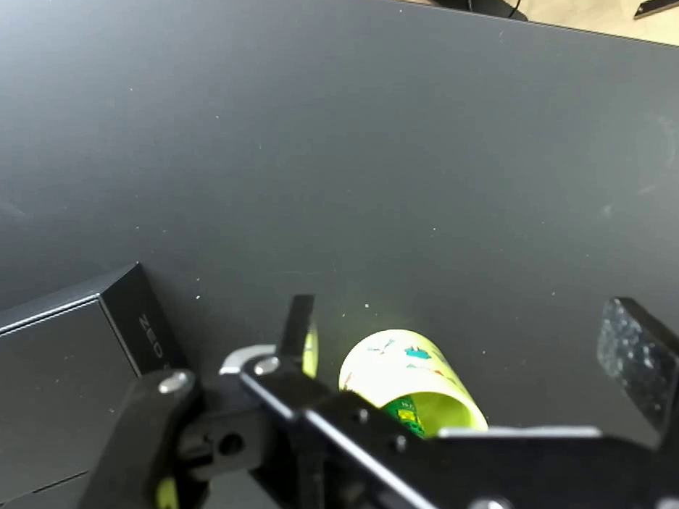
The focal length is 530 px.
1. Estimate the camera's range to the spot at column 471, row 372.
414 mm
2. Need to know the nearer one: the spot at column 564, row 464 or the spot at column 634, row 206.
the spot at column 564, row 464
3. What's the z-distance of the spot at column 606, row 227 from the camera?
395 mm
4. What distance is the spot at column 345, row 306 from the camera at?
394 mm
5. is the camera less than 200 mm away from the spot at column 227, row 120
no
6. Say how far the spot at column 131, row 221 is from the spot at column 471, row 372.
275 mm
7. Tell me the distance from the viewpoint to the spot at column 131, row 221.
367 mm
